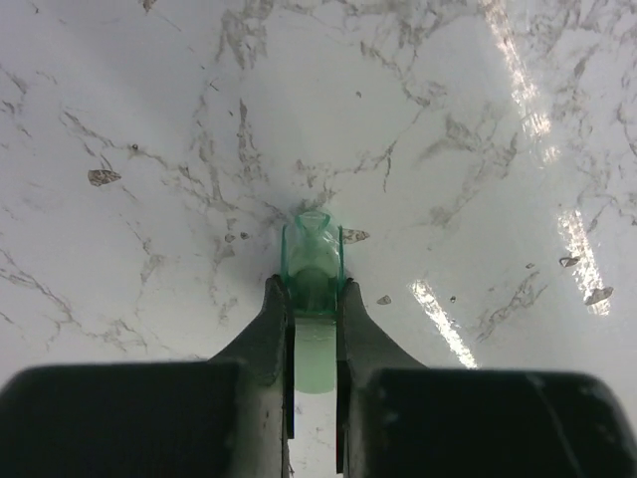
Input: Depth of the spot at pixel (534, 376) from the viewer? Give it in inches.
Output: 1.3 inches, roughly.
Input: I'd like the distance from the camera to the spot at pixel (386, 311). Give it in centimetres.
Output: Maybe 15.9 centimetres.
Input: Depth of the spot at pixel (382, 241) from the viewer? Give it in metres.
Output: The camera is 0.141 metres from the spot at pixel (382, 241).
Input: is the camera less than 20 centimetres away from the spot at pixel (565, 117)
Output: yep
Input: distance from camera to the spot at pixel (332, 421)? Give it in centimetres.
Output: 20.2 centimetres, roughly.
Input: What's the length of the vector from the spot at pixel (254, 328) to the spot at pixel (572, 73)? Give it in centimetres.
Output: Just about 11.3 centimetres.
